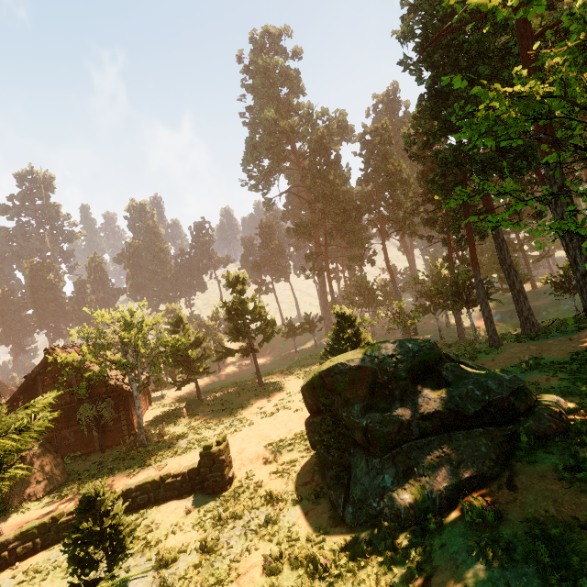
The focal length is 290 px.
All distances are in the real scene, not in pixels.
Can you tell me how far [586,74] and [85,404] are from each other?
28.3m

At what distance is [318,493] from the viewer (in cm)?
1102

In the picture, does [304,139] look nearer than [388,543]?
No

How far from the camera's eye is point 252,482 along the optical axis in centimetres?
1281

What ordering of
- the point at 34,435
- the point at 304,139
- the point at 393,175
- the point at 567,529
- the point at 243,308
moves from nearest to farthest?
1. the point at 34,435
2. the point at 567,529
3. the point at 243,308
4. the point at 393,175
5. the point at 304,139

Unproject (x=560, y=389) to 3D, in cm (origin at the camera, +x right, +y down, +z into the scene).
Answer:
(1161, 416, 1275)

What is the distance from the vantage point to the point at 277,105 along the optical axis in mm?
43781

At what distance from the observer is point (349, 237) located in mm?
40156

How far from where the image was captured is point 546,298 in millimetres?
39500

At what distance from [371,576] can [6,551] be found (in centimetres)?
1376

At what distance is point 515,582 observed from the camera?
5.22 meters

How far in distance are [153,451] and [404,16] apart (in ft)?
135

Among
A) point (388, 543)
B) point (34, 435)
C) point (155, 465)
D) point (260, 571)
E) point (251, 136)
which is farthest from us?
point (251, 136)

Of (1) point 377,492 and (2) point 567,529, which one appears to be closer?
(2) point 567,529

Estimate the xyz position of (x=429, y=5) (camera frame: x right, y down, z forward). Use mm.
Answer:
(11123, -23557, 23969)

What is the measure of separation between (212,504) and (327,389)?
723cm

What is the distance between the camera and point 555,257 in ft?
252

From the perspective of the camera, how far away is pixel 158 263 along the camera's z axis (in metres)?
75.4

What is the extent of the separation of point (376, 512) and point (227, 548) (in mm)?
5101

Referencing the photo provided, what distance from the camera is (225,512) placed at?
11.6 metres

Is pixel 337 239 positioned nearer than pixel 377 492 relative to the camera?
No

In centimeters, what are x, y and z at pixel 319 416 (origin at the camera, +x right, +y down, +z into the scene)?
(101, 474, 1129)

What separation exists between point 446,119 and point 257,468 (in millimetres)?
25350
